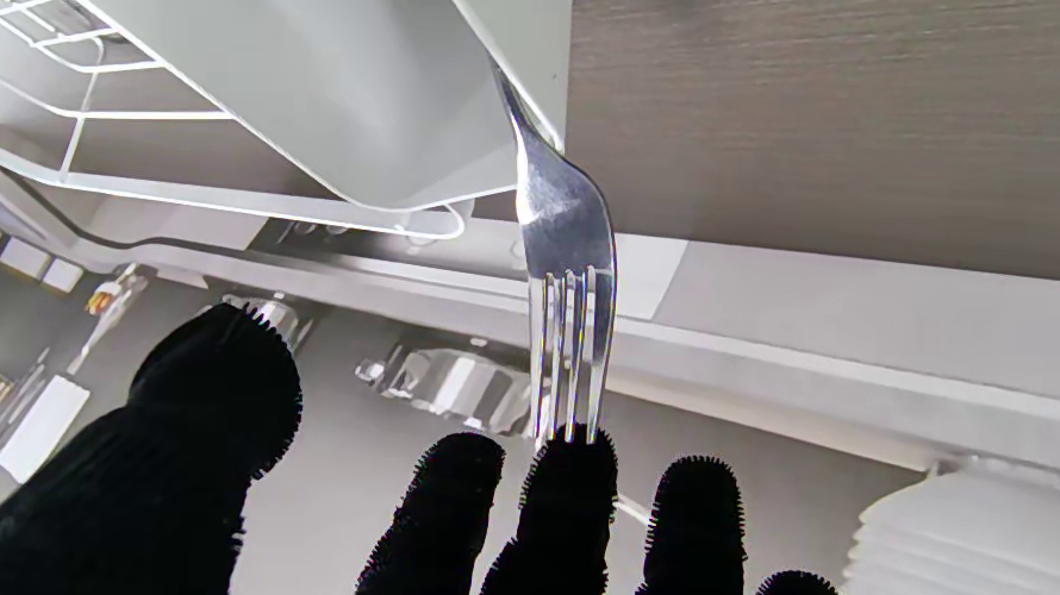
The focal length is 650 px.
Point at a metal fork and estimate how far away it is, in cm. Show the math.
Pixel: (560, 205)
Opposite edges: (525, 255), (613, 247)
Span in the image = √((613 − 525)² + (255 − 247)²) = 88 px
Real span ≈ 1.6 cm
Distance = focal length × real span ÷ span in the image = 650 × 1.6 ÷ 88 = 11.8 cm
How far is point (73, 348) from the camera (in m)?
0.677
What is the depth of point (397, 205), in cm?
14.7
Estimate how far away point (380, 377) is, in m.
0.431
